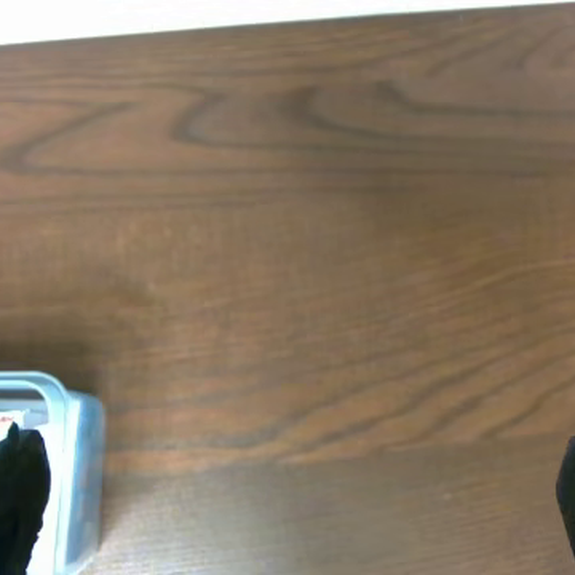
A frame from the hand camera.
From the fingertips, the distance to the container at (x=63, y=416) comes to 26.5 centimetres.
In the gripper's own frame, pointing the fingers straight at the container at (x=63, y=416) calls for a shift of 14.6 centimetres left and 13.1 centimetres down.
